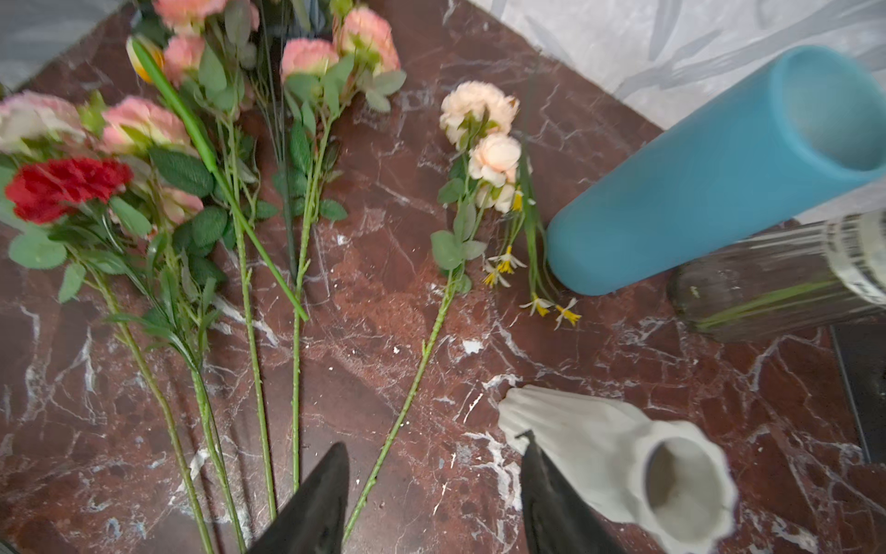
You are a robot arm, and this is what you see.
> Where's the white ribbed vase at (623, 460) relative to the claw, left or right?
right
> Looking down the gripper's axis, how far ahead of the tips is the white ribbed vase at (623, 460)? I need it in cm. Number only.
3.4
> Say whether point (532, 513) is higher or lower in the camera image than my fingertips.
Lower.
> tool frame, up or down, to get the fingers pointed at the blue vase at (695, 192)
up
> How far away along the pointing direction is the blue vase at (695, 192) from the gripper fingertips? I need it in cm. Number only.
12.9
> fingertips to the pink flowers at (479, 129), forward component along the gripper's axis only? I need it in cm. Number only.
29.0
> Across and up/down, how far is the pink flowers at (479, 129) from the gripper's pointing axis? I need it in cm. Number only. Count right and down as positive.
[4.5, -7.3]
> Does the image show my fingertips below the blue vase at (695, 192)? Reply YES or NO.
YES.
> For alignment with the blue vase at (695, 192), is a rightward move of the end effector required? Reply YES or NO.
YES.
